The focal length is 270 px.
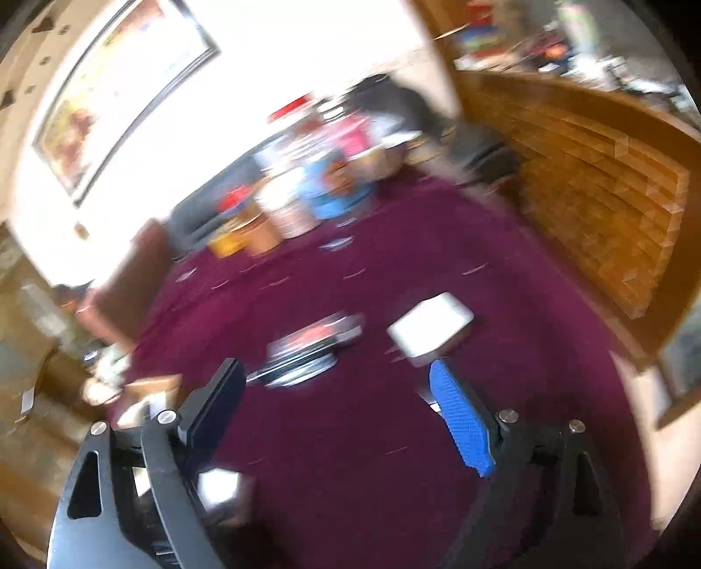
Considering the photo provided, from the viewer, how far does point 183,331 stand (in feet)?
1.677

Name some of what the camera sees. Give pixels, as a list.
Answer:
- framed painting (118,88)

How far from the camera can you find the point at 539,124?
0.572 metres

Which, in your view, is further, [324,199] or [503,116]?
[503,116]

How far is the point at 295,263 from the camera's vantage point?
1.502 ft

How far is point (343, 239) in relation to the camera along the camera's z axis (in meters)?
0.434

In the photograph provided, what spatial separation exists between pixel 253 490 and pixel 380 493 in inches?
5.52

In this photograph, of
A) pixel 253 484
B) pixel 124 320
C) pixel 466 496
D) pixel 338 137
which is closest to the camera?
pixel 466 496

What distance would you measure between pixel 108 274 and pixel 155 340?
3.800ft

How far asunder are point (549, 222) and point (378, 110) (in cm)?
102.1

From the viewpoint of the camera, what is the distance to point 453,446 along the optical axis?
0.569ft

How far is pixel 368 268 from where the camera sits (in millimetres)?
362

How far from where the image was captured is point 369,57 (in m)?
1.170

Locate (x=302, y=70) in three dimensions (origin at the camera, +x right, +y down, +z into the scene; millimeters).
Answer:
(-201, -1291, 1208)

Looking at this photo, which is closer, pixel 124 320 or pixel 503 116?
pixel 503 116

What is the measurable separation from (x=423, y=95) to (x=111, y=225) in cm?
255.8

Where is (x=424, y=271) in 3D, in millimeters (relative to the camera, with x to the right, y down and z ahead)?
(105, -20, 311)

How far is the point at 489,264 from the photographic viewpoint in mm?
259
